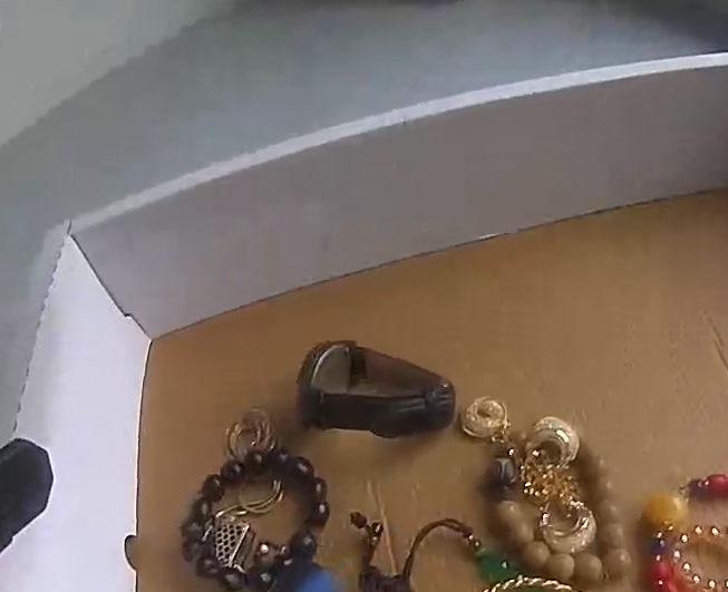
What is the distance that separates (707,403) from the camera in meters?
0.291

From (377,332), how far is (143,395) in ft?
0.488

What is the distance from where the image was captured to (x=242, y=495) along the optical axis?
1.073 feet

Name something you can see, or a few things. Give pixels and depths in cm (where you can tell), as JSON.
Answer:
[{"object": "tan bead bracelet", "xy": [572, 535]}, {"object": "shallow white cardboard box", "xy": [460, 145], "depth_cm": 35.4}, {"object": "corded green pendant", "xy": [500, 569], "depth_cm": 26.5}]

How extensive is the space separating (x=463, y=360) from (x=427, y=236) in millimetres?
86

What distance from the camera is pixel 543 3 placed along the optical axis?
0.637 m

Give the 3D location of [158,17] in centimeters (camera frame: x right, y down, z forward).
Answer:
(-28.5, -35.8, 81.6)

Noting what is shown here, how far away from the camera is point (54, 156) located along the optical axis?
2.258ft

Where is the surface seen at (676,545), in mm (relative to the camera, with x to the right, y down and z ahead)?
(124, 102, 245)

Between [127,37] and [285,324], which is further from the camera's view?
[127,37]

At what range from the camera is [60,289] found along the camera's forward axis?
335 mm

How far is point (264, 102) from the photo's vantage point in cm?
61.8

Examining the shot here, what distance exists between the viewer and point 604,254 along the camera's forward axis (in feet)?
1.221

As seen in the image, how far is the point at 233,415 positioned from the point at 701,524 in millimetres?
243

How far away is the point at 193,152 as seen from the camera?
1.941 ft

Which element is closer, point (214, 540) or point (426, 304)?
point (214, 540)

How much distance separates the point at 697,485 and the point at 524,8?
1.747ft

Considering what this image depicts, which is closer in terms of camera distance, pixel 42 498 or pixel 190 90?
pixel 42 498
